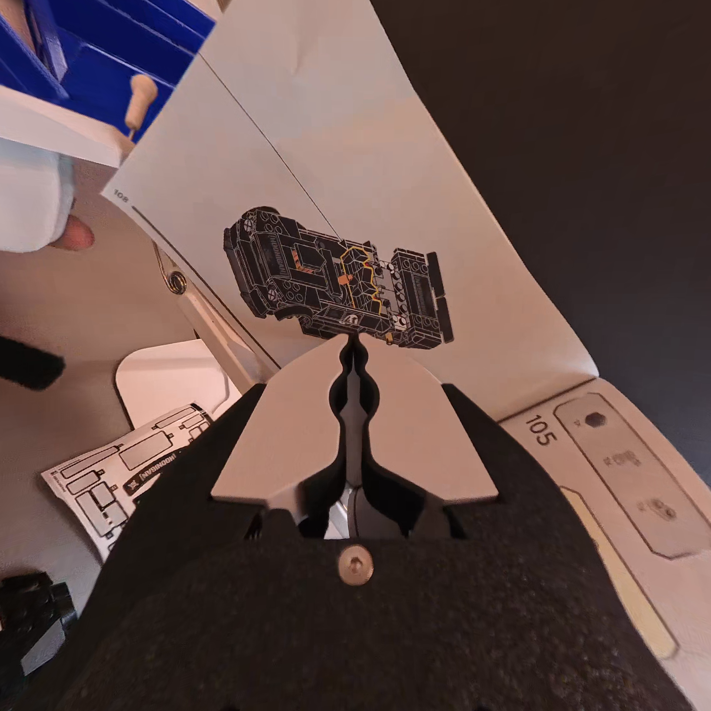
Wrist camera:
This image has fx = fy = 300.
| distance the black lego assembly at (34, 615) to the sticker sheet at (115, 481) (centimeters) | 7.3 |
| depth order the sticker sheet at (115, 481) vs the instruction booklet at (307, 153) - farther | sticker sheet |
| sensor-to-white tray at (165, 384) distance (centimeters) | 27.0 |
